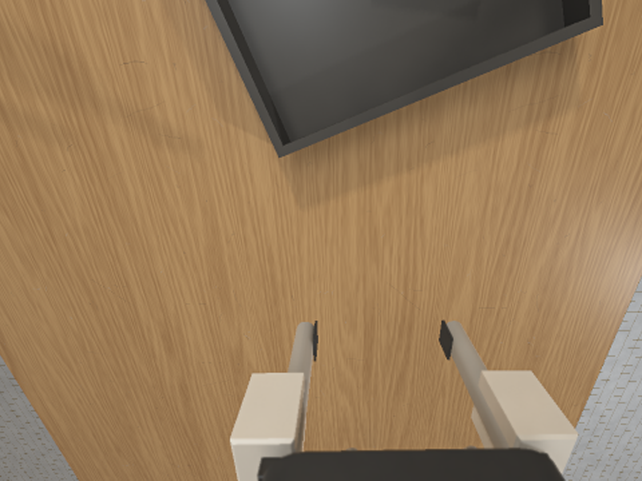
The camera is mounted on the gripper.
(1) How far does the camera sit from the surface at (376, 56) (mm)? Digits only.
Solution: 187
(2) Say the depth of the surface at (117, 197). In mm, please. Digits only.
Solution: 255
(3) whether the surface at (157, 39) is farther from the viewer than the surface at (84, 317)
Write 1 for yes and 0 for no.
Solution: 0
(4) Where along the depth axis is the surface at (190, 63), counting from the camera (mm)? Digits only.
Solution: 208
(5) Looking at this photo, what's the depth of the surface at (420, 95) (mm)? Digits only.
Solution: 173
(6) depth of the surface at (139, 385)
In mm, please. Digits only.
Solution: 344
